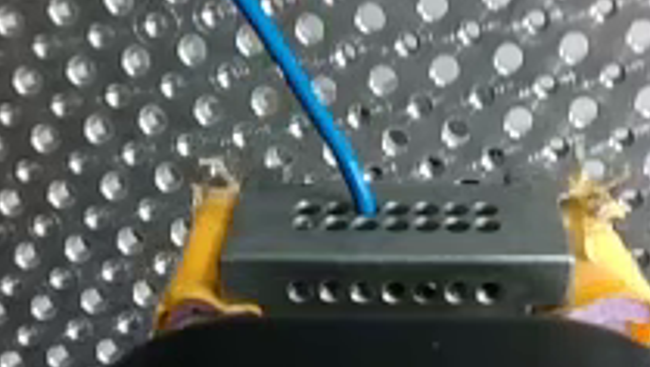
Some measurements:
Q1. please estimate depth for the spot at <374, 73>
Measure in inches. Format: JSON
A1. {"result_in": 11.5}

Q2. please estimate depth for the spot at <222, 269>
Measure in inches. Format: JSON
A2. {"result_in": 4.6}

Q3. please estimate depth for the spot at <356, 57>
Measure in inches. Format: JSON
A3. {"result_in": 11.5}

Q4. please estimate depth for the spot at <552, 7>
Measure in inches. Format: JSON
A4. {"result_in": 10.7}

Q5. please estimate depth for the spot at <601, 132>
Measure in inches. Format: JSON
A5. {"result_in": 11.0}

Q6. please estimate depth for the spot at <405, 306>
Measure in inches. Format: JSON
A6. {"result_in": 4.6}

